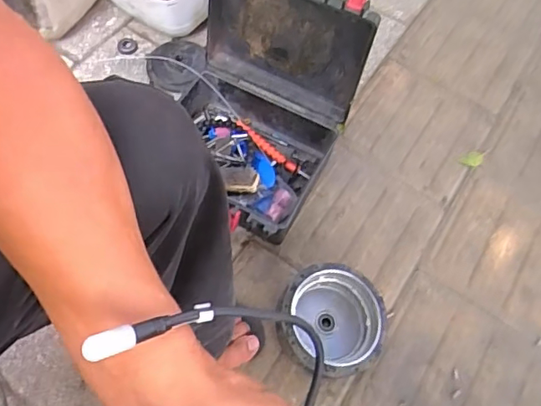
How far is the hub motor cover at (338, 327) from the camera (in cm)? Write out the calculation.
Edge pixels: (331, 263), (331, 377)
Real size ≈ 16.8 cm
Size in the image = 377 - 263 = 114 px
Focal length ≈ 530 px
Depth = focal length · real size / size in the image = 530 · 16.8 / 114 = 78.1 cm
